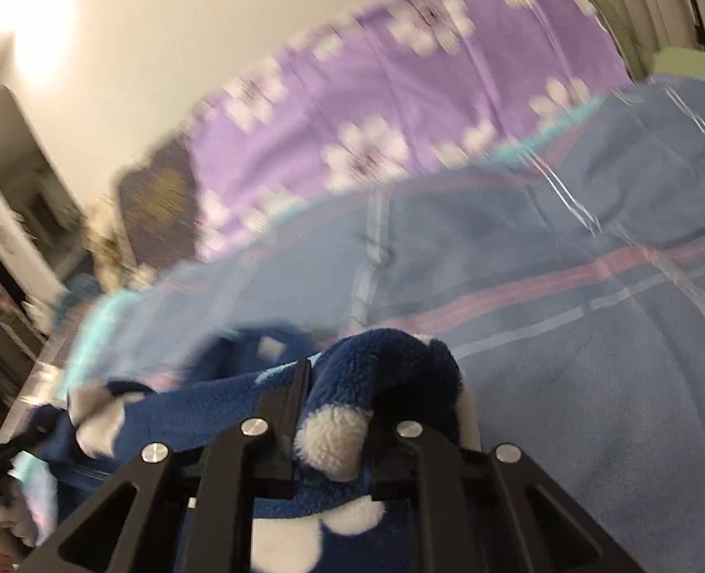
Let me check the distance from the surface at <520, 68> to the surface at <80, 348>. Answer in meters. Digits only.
1.432
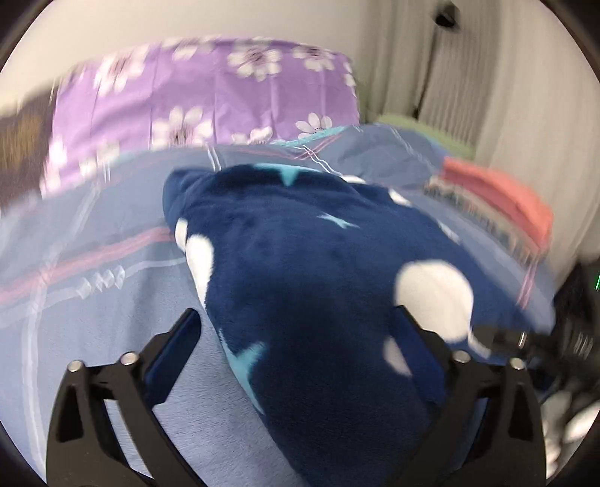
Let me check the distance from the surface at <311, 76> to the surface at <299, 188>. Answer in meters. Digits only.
1.034
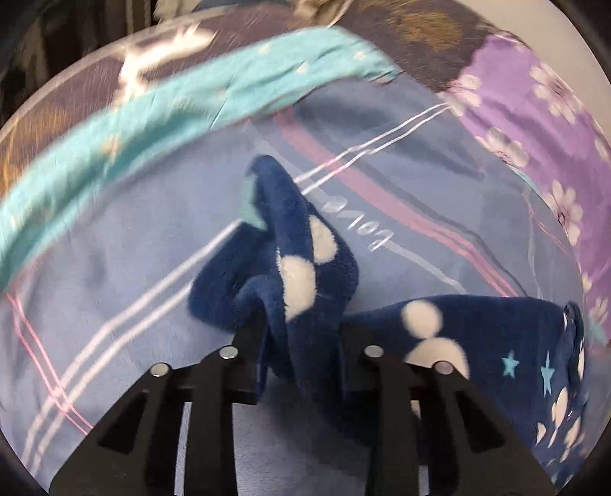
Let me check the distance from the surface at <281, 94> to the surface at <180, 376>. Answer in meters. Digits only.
0.305
